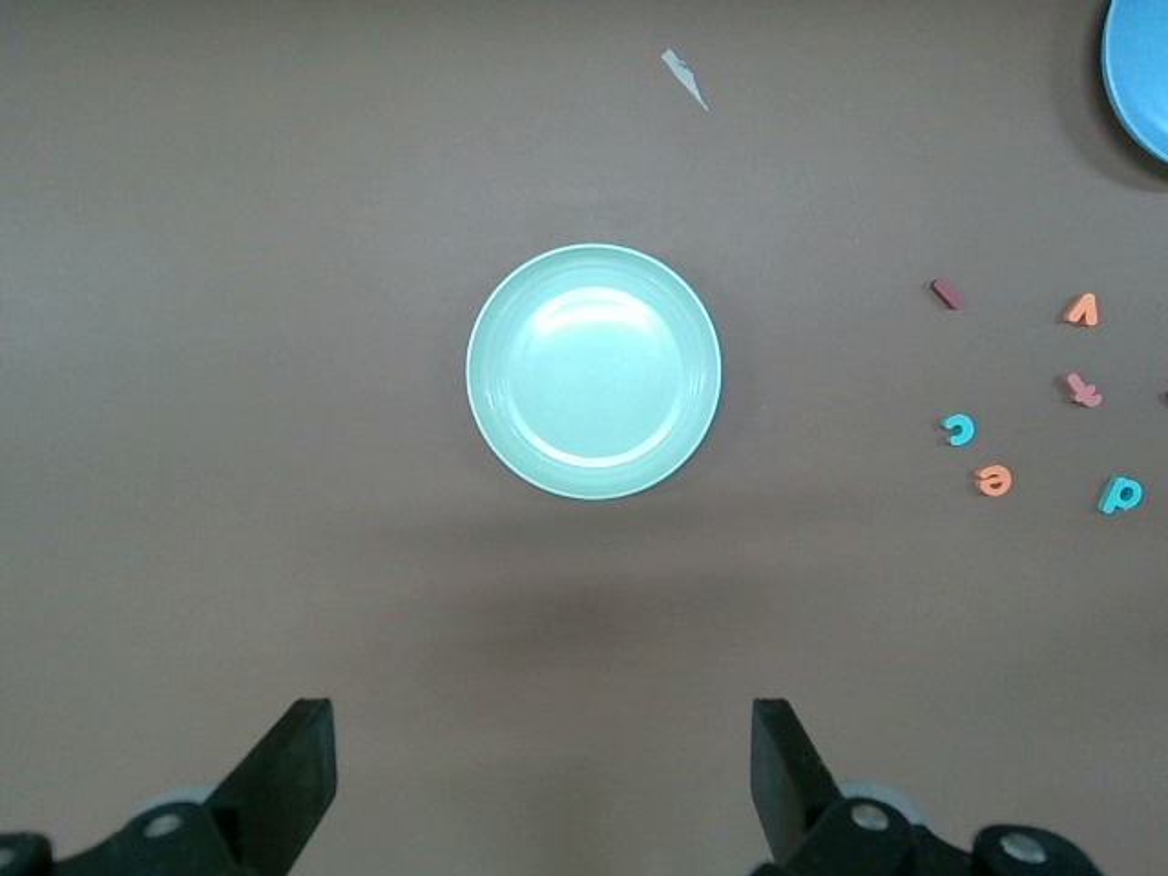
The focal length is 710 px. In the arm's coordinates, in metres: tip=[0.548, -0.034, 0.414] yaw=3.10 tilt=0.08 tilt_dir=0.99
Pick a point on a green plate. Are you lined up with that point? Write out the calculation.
Green plate: pixel (594, 360)
Spot straight below the gripper: (598, 443)
Gap right in the picture ≈ -0.003 m
Gap up in the picture ≈ 0.066 m
Picture right, in the arm's axes = (cos(yaw), sin(yaw)) = (cos(3.10), sin(3.10)) = (-0.999, 0.042)
Picture up, in the arm's axes = (-sin(yaw), cos(yaw)) = (-0.042, -0.999)
Move = gap right · picture right + gap up · picture up = -0.003 · (-0.999, 0.042) + 0.066 · (-0.042, -0.999) = (0.000, -0.066) m
New position = tip + move = (0.548, -0.034) + (0.000, -0.066) = (0.548, -0.100) m
Distance to move = √(0.000² + (-0.066)²) = 0.066 m
Lined up (within 0.02 m)? 0.066 ≥ 0.02, so no
